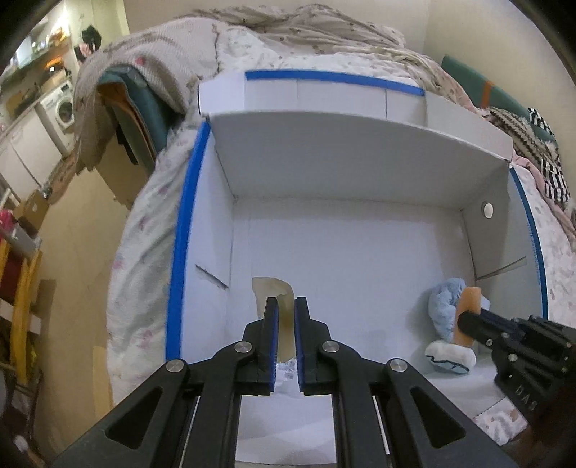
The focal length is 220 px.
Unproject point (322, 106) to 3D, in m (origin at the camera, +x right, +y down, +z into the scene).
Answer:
(0.062, -0.236, 0.320)

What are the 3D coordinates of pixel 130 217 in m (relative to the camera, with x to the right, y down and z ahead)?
(-0.237, -0.042, 0.277)

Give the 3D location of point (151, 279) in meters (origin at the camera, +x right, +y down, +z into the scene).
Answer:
(-0.166, 0.042, 0.236)

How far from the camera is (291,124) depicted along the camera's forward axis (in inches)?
6.06

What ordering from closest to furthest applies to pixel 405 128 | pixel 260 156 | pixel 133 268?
pixel 405 128 → pixel 260 156 → pixel 133 268

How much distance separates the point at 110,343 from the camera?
0.692ft

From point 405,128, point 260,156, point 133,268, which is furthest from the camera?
point 133,268

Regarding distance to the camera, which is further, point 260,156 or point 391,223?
point 391,223

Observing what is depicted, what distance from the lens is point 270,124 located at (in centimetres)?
15.4

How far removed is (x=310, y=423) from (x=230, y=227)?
0.226 m

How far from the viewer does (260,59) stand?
1.863ft

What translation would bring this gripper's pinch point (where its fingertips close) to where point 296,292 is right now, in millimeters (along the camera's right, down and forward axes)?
(12, 13, 92)

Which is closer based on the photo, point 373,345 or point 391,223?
point 373,345

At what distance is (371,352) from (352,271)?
9.0cm

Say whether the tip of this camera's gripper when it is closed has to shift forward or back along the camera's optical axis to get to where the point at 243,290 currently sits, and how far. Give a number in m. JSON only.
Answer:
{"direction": "forward", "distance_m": 0.093}

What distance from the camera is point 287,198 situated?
0.257 metres

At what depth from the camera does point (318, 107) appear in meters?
0.322

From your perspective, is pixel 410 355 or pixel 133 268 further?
pixel 133 268

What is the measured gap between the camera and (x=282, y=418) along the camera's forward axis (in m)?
0.171

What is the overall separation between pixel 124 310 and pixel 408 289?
344 mm

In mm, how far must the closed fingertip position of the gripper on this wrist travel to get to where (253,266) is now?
108

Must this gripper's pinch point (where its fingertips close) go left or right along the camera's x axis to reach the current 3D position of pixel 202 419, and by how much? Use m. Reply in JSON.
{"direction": "left", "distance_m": 0.022}

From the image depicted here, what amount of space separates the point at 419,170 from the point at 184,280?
0.772 feet

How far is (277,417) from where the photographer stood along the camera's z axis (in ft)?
0.564

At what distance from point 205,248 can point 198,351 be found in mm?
73

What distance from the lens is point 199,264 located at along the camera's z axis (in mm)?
141

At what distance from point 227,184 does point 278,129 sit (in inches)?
3.60
